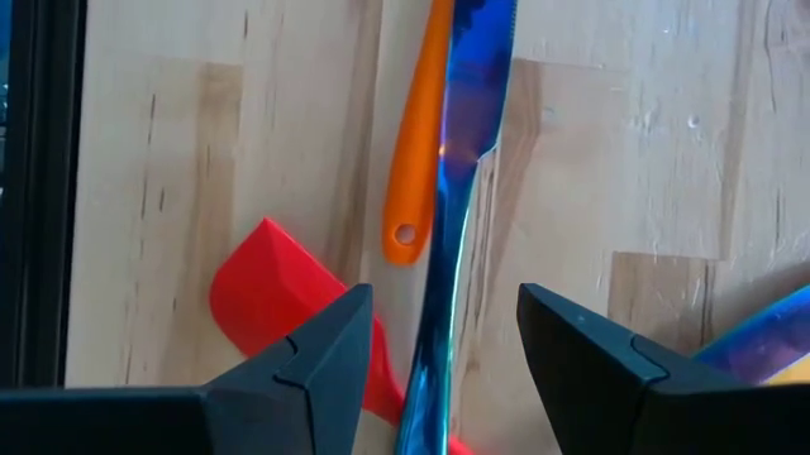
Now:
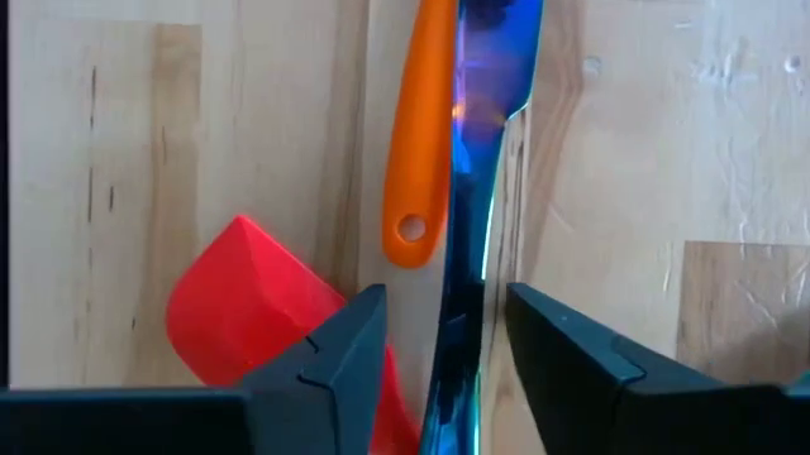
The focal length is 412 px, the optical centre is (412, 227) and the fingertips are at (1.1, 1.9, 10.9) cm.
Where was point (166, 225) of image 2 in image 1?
[206, 224]
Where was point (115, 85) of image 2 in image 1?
[170, 109]
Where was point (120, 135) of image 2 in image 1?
[172, 150]
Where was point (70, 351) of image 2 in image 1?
[120, 325]
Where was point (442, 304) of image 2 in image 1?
[424, 296]
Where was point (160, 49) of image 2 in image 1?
[207, 83]
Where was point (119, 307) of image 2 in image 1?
[164, 289]
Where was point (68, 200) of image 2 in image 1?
[127, 200]
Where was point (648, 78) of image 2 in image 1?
[589, 126]
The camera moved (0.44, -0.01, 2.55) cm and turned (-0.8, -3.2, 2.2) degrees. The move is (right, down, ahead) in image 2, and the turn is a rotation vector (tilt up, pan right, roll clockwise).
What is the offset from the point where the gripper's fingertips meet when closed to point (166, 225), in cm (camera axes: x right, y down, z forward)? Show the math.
In image 1: (206, 224)
Lens distortion: small
With the camera's turn undone = (206, 224) rotated by (0.8, 3.2, -2.2) degrees = (234, 226)
Disparity in x = 234 - 166 = 68 px
Pixels from centre = 234 - 412 = -178 px
Depth = (focal length * move right - pixels from centre * move ahead) / disparity = (412 * 0.44 - (-178) * 2.55) / 68 = (181.28 - (-453.9)) / 68 = 635.18 / 68 = 9.3 cm
Right of the camera = (x - centre x) * depth / focal length = (166 - 412) * 9.3 / 412 = -5.6 cm
Down from the camera = (y - centre y) * depth / focal length = (225 - 227) * 9.3 / 412 = 0.0 cm
From the fingertips = (right, down, depth) - fingertips = (-5.6, 0.0, 9.3) - (1.1, 1.9, 10.9) = (-6.7, -1.9, -1.6) cm
Between the fingers? no
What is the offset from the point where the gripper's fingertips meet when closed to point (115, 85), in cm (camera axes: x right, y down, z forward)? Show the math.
In image 1: (170, 109)
Lens distortion: small
With the camera's turn undone = (170, 109) rotated by (0.8, 3.2, -2.2) degrees = (195, 115)
Disparity in x = 195 - 115 = 80 px
Pixels from centre = 195 - 412 = -217 px
Depth = (focal length * move right - pixels from centre * move ahead) / disparity = (412 * 0.44 - (-217) * 2.55) / 80 = (181.28 - (-553.35)) / 80 = 734.63 / 80 = 9.2 cm
Right of the camera = (x - centre x) * depth / focal length = (115 - 412) * 9.2 / 412 = -6.6 cm
Down from the camera = (y - centre y) * depth / focal length = (85 - 227) * 9.2 / 412 = -3.2 cm
From the fingertips = (right, down, depth) - fingertips = (-6.6, -3.2, 9.2) - (1.1, 1.9, 10.9) = (-7.7, -5.1, -1.7) cm
Between the fingers? no
